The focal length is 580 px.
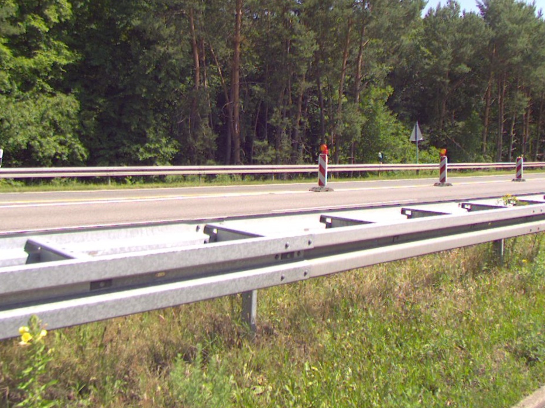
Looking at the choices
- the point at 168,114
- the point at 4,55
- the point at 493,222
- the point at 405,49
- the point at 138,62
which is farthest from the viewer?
the point at 405,49

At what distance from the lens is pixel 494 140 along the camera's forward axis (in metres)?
61.1

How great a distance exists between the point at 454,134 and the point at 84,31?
31.4 meters

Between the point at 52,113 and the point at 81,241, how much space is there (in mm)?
18680

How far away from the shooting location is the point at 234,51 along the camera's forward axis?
106ft

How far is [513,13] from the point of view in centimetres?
4890

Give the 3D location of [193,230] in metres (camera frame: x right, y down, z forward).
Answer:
(-1.18, 0.38, 8.58)

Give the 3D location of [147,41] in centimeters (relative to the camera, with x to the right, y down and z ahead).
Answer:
(-640, -804, 2888)

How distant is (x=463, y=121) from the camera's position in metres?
47.3

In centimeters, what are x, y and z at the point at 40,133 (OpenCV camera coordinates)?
(-1007, -290, 2409)

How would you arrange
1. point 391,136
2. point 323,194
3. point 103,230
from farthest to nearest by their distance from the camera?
1. point 391,136
2. point 323,194
3. point 103,230

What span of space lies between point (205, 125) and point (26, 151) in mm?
10999

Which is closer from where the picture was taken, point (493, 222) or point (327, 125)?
point (493, 222)

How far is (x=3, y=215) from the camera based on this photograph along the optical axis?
9.94 meters

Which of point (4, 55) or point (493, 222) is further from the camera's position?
point (4, 55)

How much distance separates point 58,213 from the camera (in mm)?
10643

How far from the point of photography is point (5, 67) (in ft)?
79.5

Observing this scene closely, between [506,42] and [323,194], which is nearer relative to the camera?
[323,194]

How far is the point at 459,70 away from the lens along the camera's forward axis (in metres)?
47.0

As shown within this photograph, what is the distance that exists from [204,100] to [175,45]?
3.95 metres

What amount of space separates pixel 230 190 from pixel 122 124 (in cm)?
1161

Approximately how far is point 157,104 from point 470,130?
2906 cm

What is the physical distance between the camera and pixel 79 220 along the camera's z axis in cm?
966
